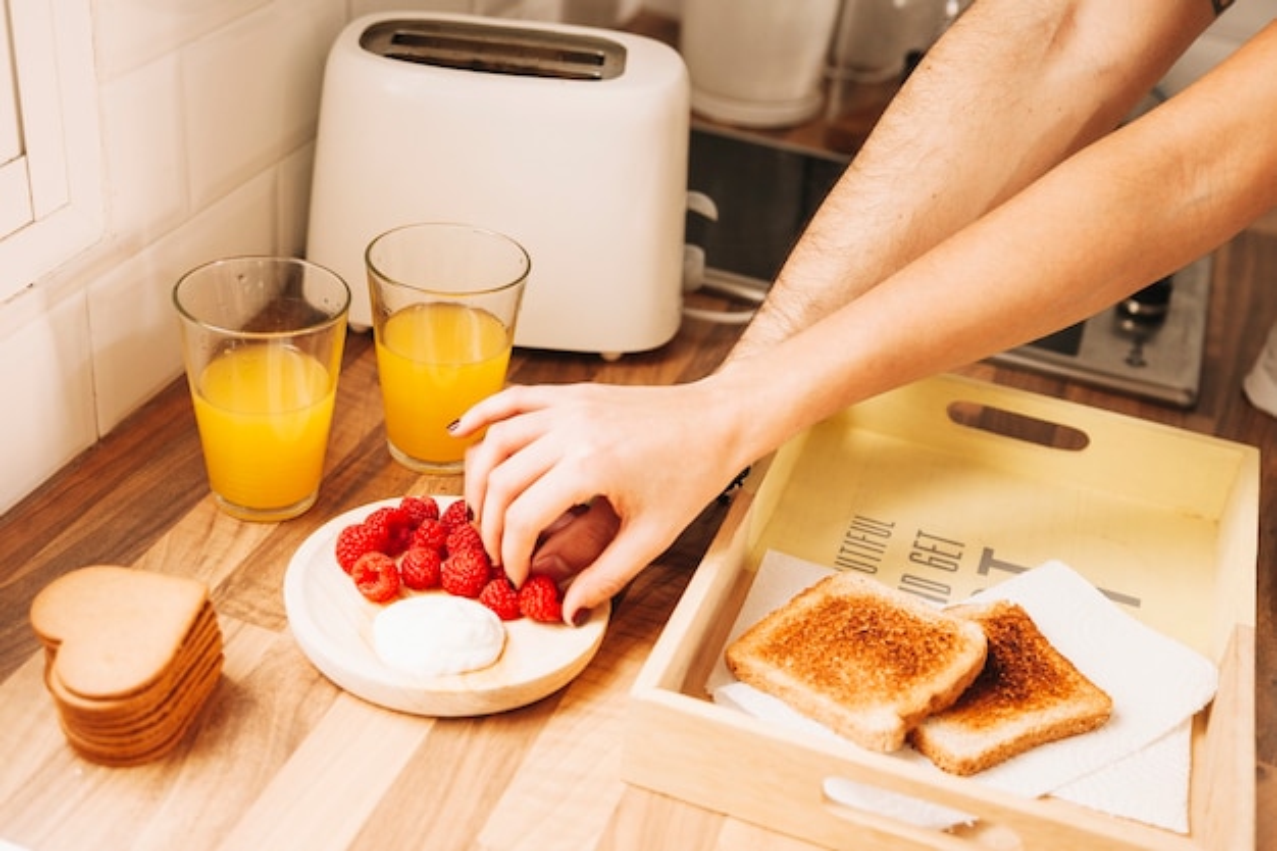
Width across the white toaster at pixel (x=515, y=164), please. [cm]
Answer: Close to 22.1 cm.
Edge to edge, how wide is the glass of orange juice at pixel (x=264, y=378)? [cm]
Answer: It measures about 7.5 cm.
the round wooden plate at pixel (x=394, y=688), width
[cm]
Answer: 13.8 cm, roughly.
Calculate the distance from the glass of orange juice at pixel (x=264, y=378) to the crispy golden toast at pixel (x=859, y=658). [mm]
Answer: They're about 328 mm apart.
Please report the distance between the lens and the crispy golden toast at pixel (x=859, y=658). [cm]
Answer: It's about 104.7 cm away.
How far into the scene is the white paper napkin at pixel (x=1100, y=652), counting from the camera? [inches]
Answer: Depth: 42.9 in.
